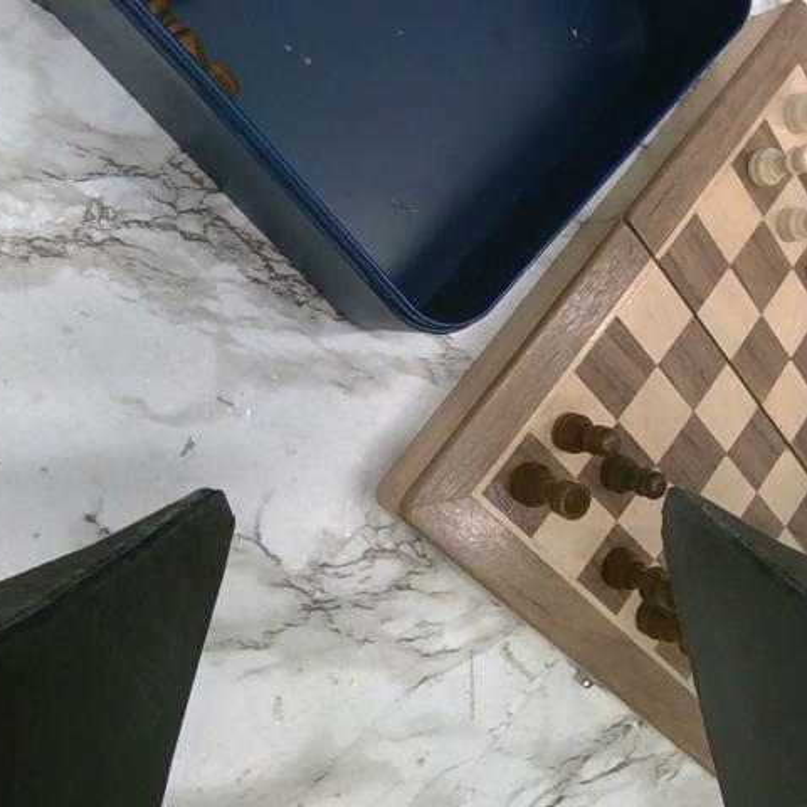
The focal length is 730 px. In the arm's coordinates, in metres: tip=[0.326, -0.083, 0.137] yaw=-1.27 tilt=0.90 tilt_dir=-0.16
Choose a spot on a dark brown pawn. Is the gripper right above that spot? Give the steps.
Dark brown pawn: pixel (533, 486)
Spot straight below the gripper: (281, 437)
Error right in the image ≈ 0.084 m
Error up in the image ≈ -0.020 m
Image right, in the arm's axes = (cos(yaw), sin(yaw)) = (cos(-1.27), sin(-1.27)) = (0.296, -0.955)
Image up, in the arm's axes = (-sin(yaw), cos(yaw)) = (0.955, 0.296)
Move = error right · image right + error up · image up = 0.084 · (0.296, -0.955) + (-0.020) · (0.955, 0.296) = (0.006, -0.086) m
New position = tip + move = (0.326, -0.083) + (0.006, -0.086) = (0.332, -0.169) m
Distance to move = √(0.006² + (-0.086)²) = 0.086 m
Lined up (within 0.02 m)? 0.086 ≥ 0.02, so no
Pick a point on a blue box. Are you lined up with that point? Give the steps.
Blue box: pixel (429, 125)
Spot straight below the gripper: (281, 437)
Error right in the image ≈ 0.055 m
Error up in the image ≈ 0.112 m
Image right, in the arm's axes = (cos(yaw), sin(yaw)) = (cos(-1.27), sin(-1.27)) = (0.296, -0.955)
Image up, in the arm's axes = (-sin(yaw), cos(yaw)) = (0.955, 0.296)
Move = error right · image right + error up · image up = 0.055 · (0.296, -0.955) + 0.112 · (0.955, 0.296) = (0.123, -0.019) m
New position = tip + move = (0.326, -0.083) + (0.123, -0.019) = (0.449, -0.102) m
Distance to move = √(0.123² + (-0.019)²) = 0.124 m
Lined up (within 0.02 m)? 0.124 ≥ 0.02, so no
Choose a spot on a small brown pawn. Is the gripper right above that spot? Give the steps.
Small brown pawn: pixel (638, 479)
Spot straight below the gripper: (281, 437)
Error right in the image ≈ 0.126 m
Error up in the image ≈ -0.020 m
Image right, in the arm's axes = (cos(yaw), sin(yaw)) = (cos(-1.27), sin(-1.27)) = (0.296, -0.955)
Image up, in the arm's axes = (-sin(yaw), cos(yaw)) = (0.955, 0.296)
Move = error right · image right + error up · image up = 0.126 · (0.296, -0.955) + (-0.020) · (0.955, 0.296) = (0.018, -0.126) m
New position = tip + move = (0.326, -0.083) + (0.018, -0.126) = (0.344, -0.209) m
Distance to move = √(0.018² + (-0.126)²) = 0.127 m
Lined up (within 0.02 m)? 0.127 ≥ 0.02, so no
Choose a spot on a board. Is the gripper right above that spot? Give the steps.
Board: pixel (627, 345)
Spot straight below the gripper: (281, 437)
Error right in the image ≈ 0.133 m
Error up in the image ≈ 0.032 m
Image right, in the arm's axes = (cos(yaw), sin(yaw)) = (cos(-1.27), sin(-1.27)) = (0.296, -0.955)
Image up, in the arm's axes = (-sin(yaw), cos(yaw)) = (0.955, 0.296)
Move = error right · image right + error up · image up = 0.133 · (0.296, -0.955) + 0.032 · (0.955, 0.296) = (0.070, -0.118) m
New position = tip + move = (0.326, -0.083) + (0.070, -0.118) = (0.396, -0.201) m
Distance to move = √(0.070² + (-0.118)²) = 0.137 m
Lined up (within 0.02 m)? 0.137 ≥ 0.02, so no
